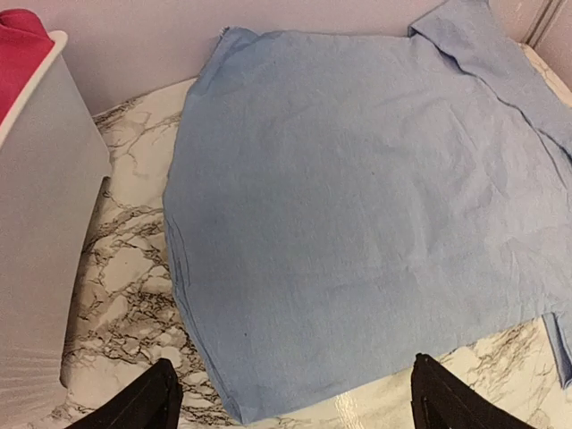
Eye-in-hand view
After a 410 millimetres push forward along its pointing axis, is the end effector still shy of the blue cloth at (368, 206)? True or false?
False
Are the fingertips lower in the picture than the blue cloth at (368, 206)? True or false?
True
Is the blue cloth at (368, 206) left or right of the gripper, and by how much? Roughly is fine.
Right: 3 inches
